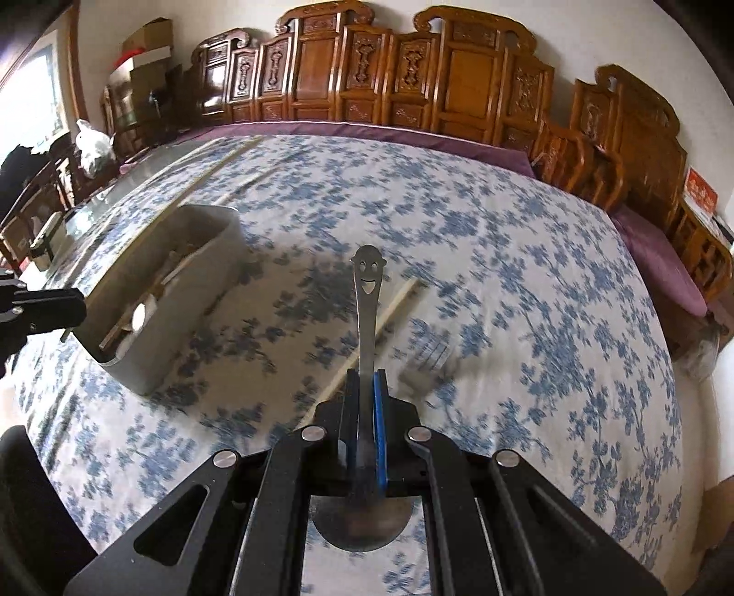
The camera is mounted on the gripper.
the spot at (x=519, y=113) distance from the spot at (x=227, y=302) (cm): 121.4
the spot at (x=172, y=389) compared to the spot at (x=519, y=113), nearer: spot at (x=172, y=389)
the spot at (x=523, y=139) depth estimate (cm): 86.0
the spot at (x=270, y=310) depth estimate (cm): 24.6
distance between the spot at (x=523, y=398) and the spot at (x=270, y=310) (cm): 23.1
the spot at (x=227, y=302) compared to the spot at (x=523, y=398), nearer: spot at (x=523, y=398)
